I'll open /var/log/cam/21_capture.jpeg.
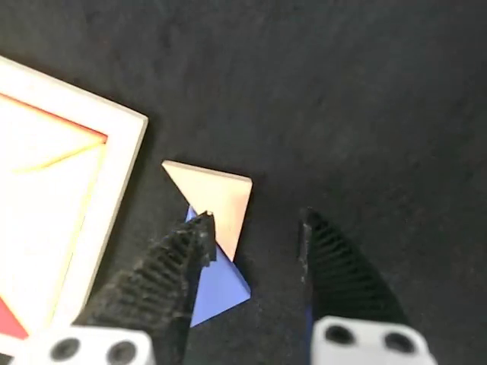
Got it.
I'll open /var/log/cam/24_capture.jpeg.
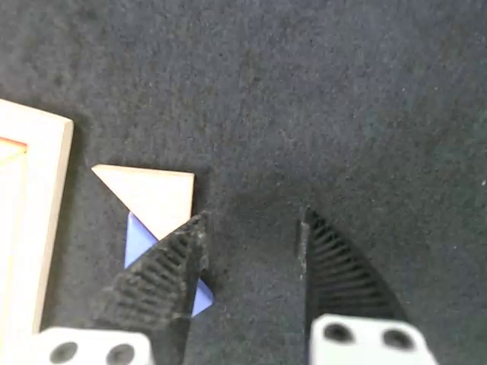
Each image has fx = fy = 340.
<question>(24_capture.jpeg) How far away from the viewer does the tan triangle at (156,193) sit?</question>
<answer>It's about 0.126 m away.</answer>
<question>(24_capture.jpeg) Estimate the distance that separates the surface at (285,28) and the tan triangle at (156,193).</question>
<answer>About 0.074 m.</answer>
